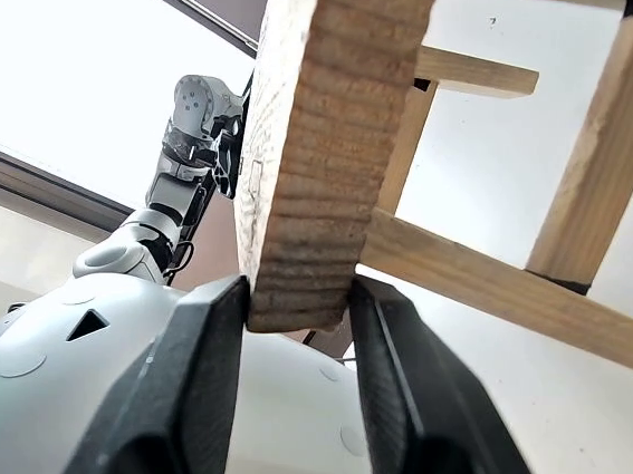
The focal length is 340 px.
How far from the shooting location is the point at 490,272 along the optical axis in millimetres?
114

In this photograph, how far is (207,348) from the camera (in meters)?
0.065

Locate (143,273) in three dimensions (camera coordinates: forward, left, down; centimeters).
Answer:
(34.1, 17.6, 3.8)

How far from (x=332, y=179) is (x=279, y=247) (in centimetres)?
2.2

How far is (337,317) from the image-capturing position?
0.097m

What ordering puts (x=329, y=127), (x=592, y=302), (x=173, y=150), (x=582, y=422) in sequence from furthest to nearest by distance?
(x=173, y=150) → (x=582, y=422) → (x=592, y=302) → (x=329, y=127)

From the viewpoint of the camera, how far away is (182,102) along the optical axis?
388 mm

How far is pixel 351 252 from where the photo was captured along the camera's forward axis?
92mm

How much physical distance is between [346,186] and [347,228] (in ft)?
0.035

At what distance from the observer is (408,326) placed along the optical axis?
0.070 metres

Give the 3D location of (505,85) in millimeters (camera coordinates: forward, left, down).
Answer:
(207, -109, -88)

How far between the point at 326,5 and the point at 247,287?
0.228 feet

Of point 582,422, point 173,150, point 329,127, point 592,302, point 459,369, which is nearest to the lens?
point 459,369

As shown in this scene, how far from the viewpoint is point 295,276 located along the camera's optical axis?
91mm

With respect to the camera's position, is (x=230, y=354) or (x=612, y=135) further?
(x=612, y=135)

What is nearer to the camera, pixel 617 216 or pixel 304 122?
pixel 304 122

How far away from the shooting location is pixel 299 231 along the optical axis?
0.088 m

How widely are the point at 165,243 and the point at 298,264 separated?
34.6 cm

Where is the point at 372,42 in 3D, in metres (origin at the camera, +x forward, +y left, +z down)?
(0.080, -0.012, -0.043)

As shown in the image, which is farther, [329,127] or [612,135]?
[612,135]

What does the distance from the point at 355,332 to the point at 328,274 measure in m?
0.017

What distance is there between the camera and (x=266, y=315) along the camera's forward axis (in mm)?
93
